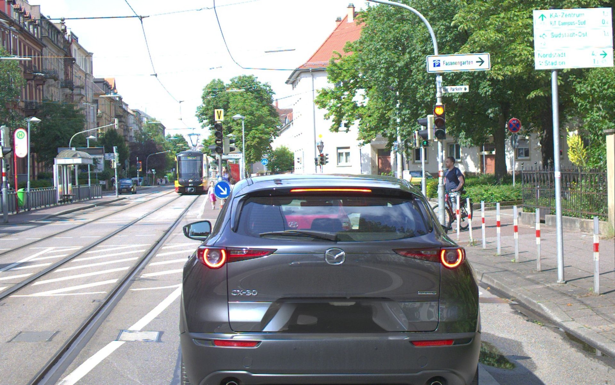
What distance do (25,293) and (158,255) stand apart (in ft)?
20.2

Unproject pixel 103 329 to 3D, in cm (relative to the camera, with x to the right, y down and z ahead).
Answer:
(-199, 138, 1080)

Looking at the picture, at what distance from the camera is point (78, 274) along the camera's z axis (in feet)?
55.6

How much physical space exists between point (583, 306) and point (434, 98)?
108ft

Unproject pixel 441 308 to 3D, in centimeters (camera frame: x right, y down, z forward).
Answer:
(75, 65, 603)

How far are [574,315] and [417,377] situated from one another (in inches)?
254

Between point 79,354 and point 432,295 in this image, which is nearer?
point 432,295

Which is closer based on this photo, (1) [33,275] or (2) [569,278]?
(2) [569,278]

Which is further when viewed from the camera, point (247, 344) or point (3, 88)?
point (3, 88)

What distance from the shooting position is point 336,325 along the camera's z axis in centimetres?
617

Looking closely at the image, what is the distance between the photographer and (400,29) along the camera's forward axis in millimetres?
45837

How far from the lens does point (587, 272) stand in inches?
615

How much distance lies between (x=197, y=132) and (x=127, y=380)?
1209 inches

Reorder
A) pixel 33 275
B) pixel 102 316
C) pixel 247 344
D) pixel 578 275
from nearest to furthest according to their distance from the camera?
pixel 247 344 < pixel 102 316 < pixel 578 275 < pixel 33 275

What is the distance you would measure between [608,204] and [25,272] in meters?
12.2

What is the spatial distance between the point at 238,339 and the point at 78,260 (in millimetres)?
14896

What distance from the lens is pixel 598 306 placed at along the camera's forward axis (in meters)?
12.2

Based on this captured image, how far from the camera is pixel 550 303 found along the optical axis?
12.7 m

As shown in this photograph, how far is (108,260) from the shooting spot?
64.4 ft

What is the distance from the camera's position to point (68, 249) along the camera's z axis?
75.0 feet

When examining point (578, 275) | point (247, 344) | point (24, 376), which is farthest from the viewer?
point (578, 275)

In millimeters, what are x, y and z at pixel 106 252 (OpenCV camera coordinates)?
(-3879, 1242, 21427)

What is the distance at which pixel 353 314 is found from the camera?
613 cm
